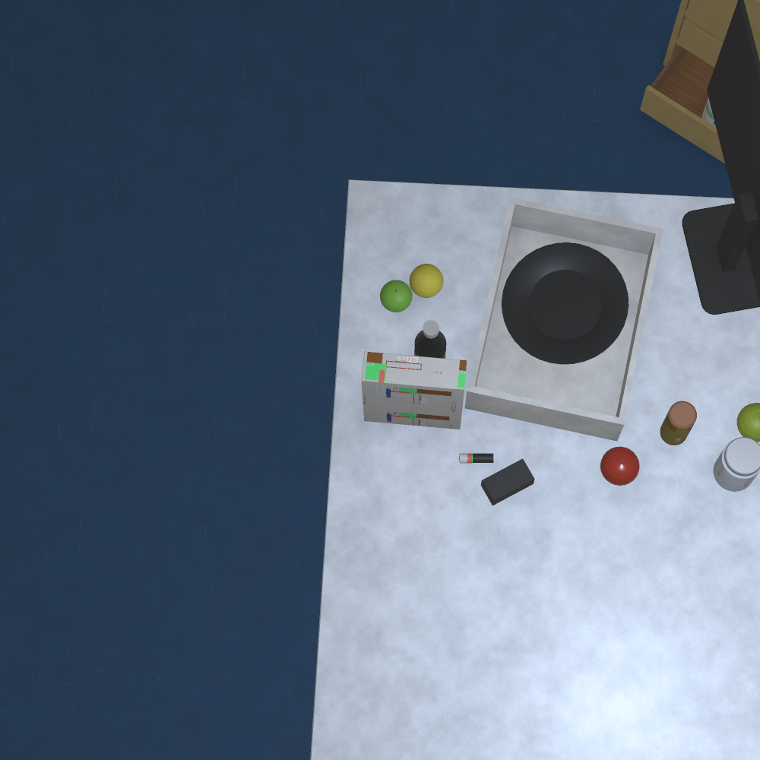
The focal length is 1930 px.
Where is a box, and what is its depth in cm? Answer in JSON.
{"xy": [413, 390], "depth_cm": 349.3}
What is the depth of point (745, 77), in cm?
346.6
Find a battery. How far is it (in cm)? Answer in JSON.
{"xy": [476, 457], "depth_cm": 368.7}
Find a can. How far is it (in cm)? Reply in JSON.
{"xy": [678, 422], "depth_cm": 358.2}
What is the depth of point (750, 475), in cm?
357.3
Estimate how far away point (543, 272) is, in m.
3.71
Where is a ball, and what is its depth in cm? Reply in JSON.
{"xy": [426, 280], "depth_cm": 374.1}
